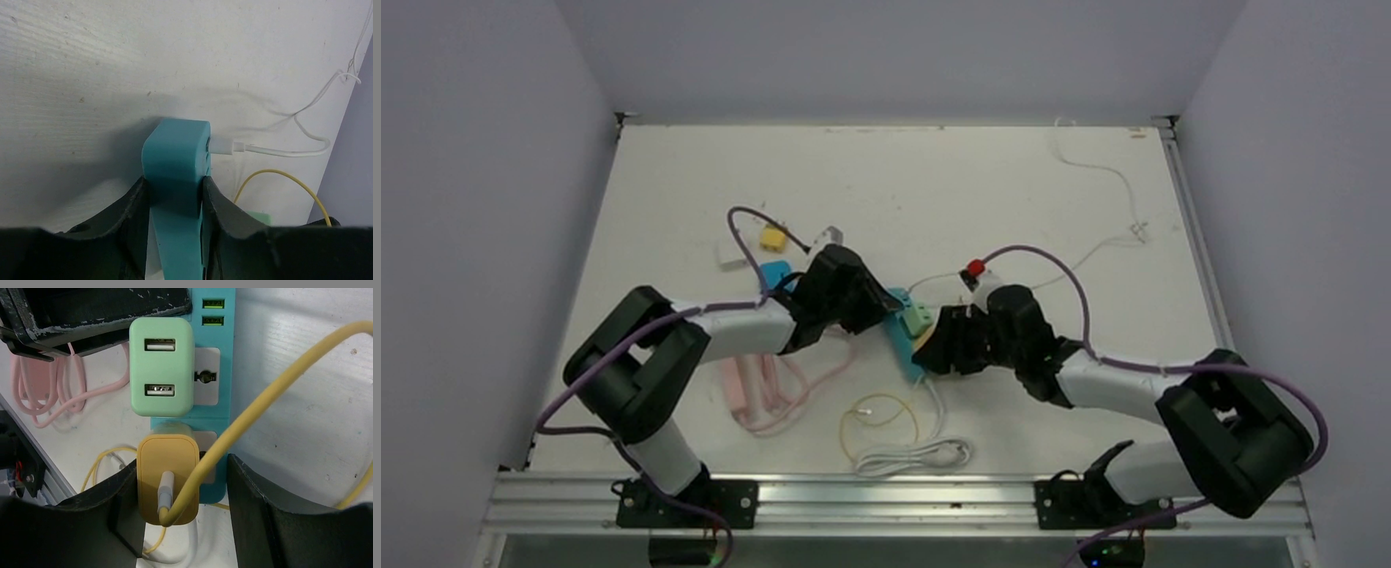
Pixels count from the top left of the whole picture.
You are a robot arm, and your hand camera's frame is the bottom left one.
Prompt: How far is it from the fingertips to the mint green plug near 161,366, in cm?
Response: 6.9 cm

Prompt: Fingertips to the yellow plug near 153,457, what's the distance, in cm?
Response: 4.7 cm

